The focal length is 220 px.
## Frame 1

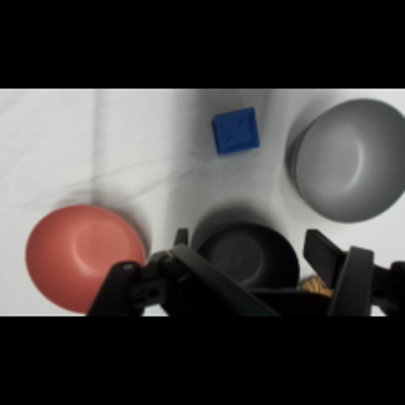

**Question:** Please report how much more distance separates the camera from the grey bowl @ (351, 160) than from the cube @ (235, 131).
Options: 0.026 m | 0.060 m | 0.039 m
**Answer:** 0.060 m

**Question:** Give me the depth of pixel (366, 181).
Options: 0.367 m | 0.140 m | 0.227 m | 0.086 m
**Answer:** 0.367 m

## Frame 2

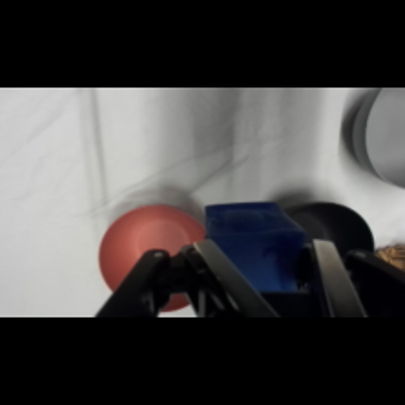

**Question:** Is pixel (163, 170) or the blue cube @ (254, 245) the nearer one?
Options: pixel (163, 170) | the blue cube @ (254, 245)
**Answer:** the blue cube @ (254, 245)

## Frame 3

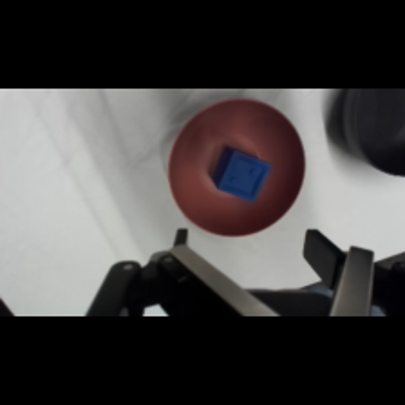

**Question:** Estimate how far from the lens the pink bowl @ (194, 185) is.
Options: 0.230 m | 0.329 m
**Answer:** 0.329 m

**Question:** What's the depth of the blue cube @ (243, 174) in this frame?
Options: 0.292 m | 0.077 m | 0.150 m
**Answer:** 0.292 m

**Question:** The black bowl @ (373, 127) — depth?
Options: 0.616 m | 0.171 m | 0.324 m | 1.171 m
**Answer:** 0.324 m

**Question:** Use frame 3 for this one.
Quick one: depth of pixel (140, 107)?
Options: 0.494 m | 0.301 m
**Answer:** 0.301 m

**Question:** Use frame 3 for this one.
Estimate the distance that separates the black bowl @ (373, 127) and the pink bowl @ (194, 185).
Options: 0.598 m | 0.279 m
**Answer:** 0.279 m

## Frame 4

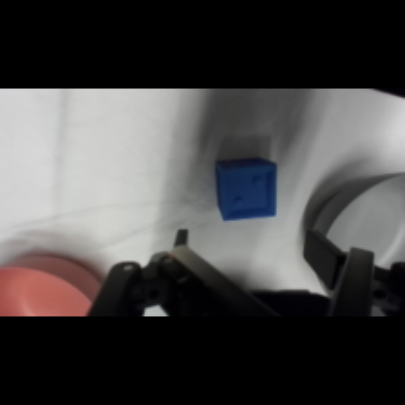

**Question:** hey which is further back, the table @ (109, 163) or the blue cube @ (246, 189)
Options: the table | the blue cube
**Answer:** the table

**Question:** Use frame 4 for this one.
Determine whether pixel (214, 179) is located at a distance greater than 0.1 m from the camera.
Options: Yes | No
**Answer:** Yes

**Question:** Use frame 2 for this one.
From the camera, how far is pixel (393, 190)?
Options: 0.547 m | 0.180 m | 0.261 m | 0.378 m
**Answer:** 0.378 m

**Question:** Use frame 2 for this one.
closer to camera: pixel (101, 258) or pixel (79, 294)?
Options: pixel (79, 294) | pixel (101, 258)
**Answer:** pixel (101, 258)

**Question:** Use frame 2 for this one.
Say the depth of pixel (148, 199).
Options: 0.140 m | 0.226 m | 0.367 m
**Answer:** 0.367 m

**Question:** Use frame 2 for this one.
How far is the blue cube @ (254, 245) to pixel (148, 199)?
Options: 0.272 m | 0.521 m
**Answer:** 0.272 m

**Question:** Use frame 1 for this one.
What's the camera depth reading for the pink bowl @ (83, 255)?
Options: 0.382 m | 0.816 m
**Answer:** 0.382 m

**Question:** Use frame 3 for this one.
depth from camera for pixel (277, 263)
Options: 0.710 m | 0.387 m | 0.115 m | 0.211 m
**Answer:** 0.387 m

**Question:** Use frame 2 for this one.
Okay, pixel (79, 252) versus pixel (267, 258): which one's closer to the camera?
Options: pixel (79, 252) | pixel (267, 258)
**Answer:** pixel (267, 258)

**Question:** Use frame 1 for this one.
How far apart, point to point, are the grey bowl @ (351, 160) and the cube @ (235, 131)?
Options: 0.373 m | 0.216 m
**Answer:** 0.216 m

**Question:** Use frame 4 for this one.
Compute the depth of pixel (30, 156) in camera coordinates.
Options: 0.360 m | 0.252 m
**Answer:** 0.252 m

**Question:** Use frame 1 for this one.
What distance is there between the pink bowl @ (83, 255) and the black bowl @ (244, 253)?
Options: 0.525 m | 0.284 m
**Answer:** 0.284 m

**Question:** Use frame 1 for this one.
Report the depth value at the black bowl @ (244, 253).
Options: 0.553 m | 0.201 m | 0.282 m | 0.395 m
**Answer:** 0.395 m

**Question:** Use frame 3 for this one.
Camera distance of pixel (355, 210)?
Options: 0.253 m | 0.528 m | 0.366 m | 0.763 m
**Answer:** 0.366 m

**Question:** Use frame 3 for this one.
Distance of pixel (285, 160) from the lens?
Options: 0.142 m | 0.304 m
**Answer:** 0.304 m

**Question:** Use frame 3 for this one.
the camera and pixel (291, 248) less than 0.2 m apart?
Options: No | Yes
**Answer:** No

